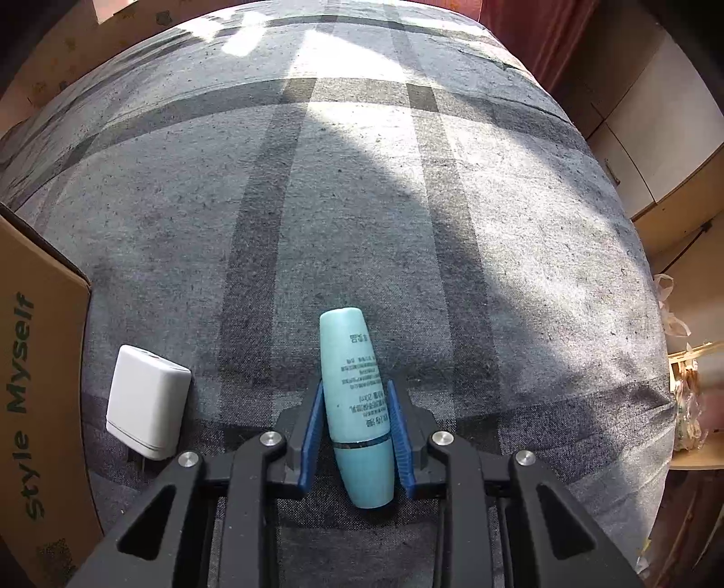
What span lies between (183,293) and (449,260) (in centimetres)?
15.3

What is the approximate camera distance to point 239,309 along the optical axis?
136 mm

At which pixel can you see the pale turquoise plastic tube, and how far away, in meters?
(358, 407), 0.105 meters

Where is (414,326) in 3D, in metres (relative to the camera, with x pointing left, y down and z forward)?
(-0.029, 0.006, 0.139)

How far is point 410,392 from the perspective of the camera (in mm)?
131

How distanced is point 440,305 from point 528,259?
7.6 cm

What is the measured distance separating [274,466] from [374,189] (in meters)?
0.157

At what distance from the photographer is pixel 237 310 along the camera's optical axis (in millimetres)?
136

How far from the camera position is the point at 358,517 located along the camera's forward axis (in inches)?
4.37

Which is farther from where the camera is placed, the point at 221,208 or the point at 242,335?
the point at 221,208

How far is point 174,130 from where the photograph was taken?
0.176 metres

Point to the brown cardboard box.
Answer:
(41, 385)

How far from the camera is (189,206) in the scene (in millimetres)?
152

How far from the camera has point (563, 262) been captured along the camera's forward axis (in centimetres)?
15.6

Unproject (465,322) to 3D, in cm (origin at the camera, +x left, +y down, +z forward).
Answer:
(-5.8, 0.5, 14.1)

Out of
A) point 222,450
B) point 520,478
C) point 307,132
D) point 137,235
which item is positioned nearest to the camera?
point 520,478

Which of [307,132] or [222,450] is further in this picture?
[307,132]

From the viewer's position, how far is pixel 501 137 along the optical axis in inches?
7.57

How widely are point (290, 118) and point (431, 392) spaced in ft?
0.733
